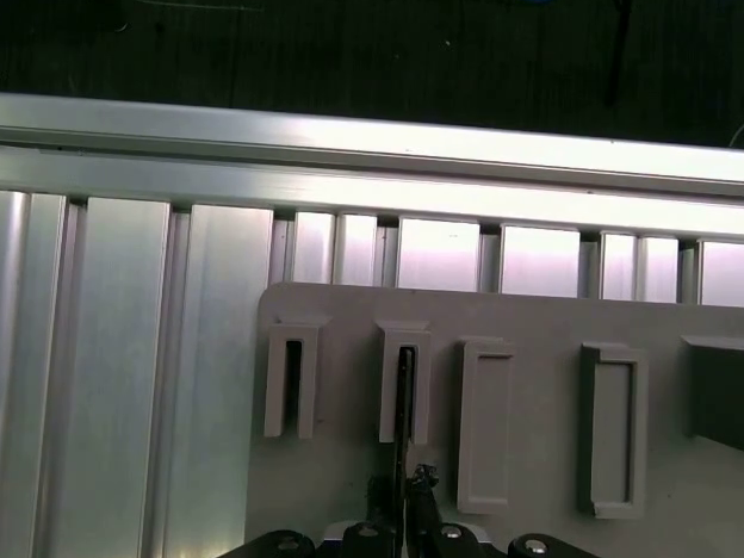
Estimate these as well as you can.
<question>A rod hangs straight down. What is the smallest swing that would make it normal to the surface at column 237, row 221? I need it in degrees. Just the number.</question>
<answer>0</answer>
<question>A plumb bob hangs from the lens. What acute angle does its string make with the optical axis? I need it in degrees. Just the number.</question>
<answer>4</answer>
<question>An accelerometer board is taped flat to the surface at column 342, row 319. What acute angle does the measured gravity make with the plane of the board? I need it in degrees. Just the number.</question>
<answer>89</answer>
